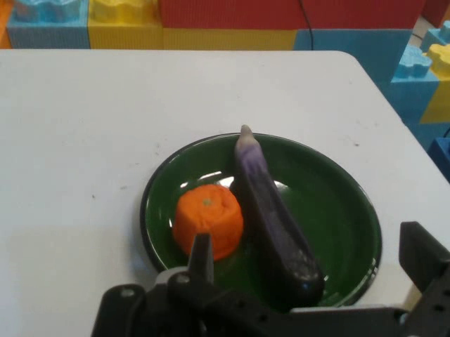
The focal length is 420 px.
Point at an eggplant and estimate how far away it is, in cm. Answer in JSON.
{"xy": [288, 259], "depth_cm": 35.5}
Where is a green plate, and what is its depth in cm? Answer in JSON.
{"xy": [333, 210], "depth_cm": 43.9}
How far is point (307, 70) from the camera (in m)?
0.65
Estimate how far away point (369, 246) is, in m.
0.39
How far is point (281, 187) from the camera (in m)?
0.47
